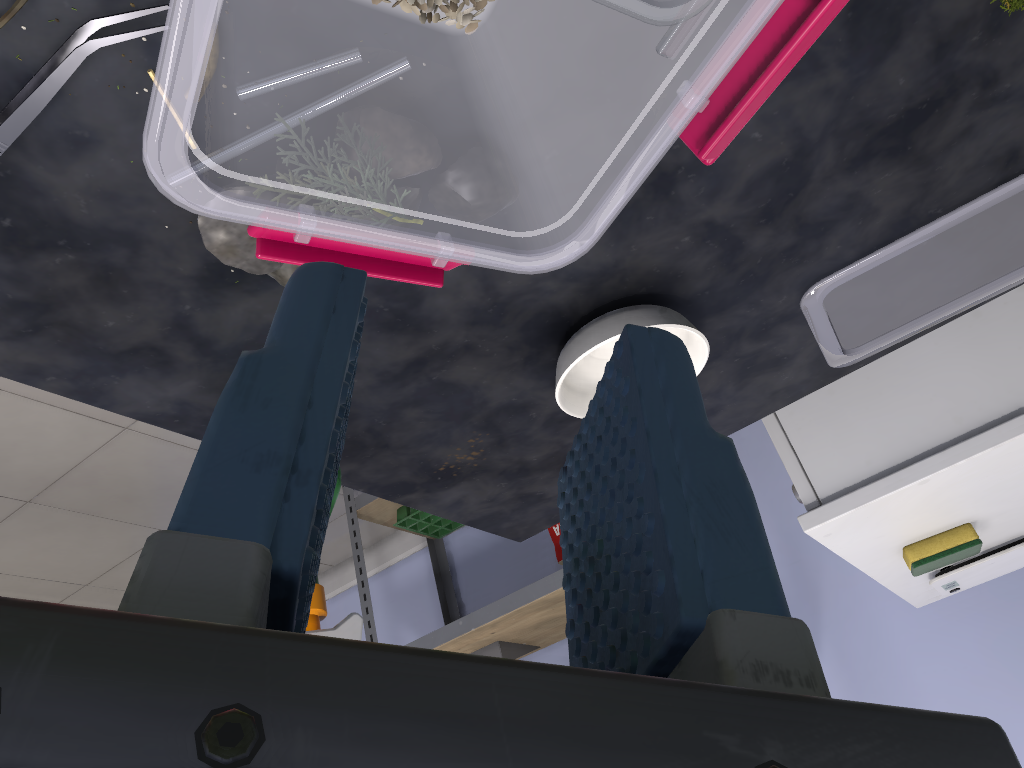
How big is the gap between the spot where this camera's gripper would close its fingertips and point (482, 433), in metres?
0.626

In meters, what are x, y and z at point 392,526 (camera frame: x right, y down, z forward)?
(-0.366, 0.437, 2.448)

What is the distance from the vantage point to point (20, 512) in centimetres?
205.1

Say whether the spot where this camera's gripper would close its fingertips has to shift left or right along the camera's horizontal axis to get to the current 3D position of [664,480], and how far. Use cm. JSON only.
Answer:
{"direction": "right", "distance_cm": 2.5}

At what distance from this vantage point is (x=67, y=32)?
0.359m

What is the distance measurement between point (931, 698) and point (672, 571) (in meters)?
1.977

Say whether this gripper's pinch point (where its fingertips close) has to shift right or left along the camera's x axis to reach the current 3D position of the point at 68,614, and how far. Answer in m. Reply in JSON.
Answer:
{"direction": "left", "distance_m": 0.028}

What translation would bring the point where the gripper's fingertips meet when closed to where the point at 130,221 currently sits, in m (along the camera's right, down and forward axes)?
(-0.210, -0.092, 0.321)

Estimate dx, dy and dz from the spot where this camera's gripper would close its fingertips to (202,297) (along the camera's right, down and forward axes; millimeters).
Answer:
(-193, -56, 384)

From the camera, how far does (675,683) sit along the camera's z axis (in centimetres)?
7.0

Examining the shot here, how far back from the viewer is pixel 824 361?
31.93 inches

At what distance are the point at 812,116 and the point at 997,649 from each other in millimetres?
1613

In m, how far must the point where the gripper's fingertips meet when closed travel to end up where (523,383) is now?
0.569

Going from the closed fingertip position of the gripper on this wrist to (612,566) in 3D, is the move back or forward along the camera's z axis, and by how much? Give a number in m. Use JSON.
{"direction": "back", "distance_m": 0.023}

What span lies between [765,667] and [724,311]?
0.634 metres

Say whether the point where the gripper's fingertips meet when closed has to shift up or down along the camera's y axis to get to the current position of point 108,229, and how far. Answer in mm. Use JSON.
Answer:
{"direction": "up", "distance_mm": 88}

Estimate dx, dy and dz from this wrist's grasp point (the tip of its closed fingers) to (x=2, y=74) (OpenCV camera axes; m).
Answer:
(-0.227, -0.142, 0.235)

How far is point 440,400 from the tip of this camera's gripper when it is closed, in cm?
56.1

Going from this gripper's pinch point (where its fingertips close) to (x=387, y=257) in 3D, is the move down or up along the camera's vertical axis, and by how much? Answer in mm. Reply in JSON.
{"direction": "up", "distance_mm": 54}

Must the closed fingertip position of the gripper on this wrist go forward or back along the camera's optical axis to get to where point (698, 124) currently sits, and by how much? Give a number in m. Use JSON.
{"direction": "forward", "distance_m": 0.171}
